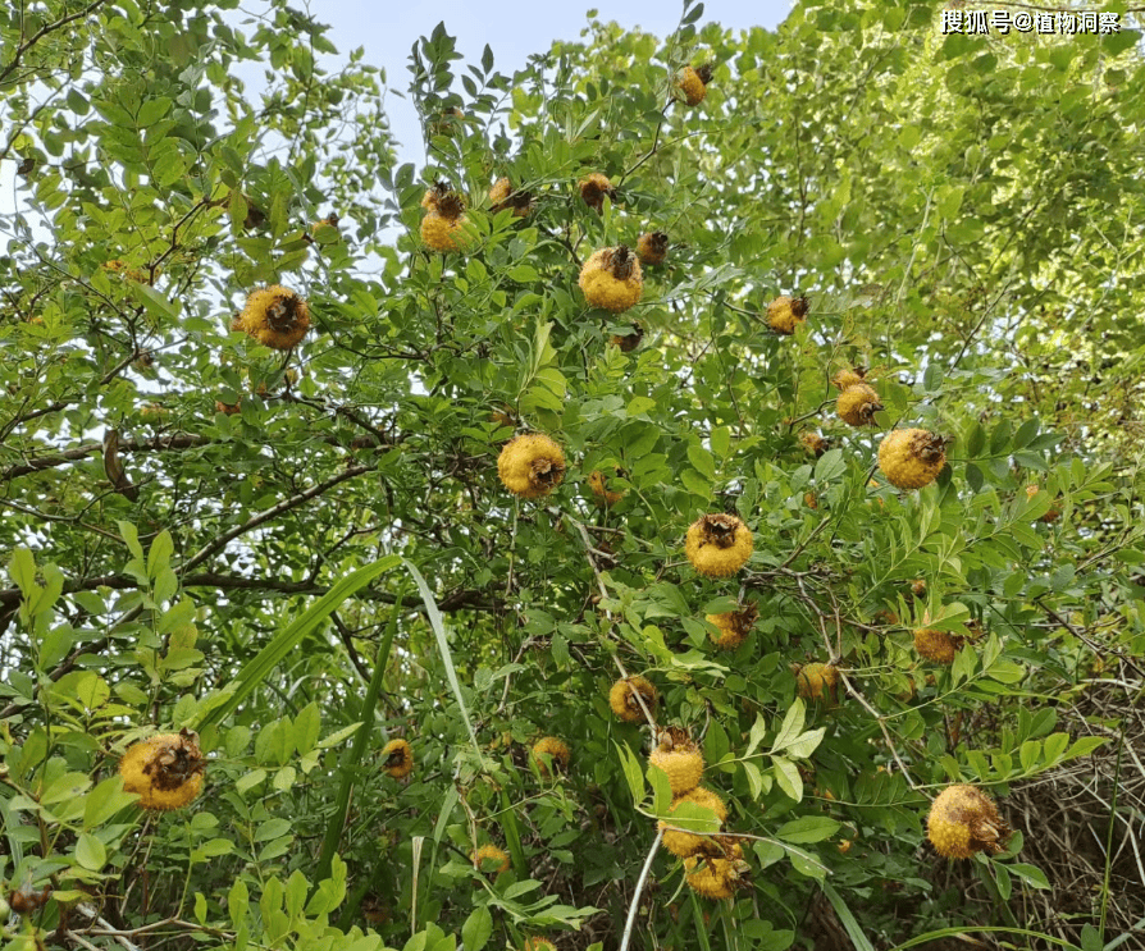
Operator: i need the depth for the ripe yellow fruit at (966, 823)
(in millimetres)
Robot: 652 millimetres.
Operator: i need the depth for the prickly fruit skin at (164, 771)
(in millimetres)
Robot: 568 millimetres.
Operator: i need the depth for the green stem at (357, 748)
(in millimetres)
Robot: 726 millimetres.
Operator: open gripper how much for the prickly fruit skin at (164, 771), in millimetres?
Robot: 38 millimetres.
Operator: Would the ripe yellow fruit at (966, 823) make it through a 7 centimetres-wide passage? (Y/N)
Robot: Y.
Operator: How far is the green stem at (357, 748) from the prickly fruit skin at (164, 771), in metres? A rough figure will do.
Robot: 0.17 metres.
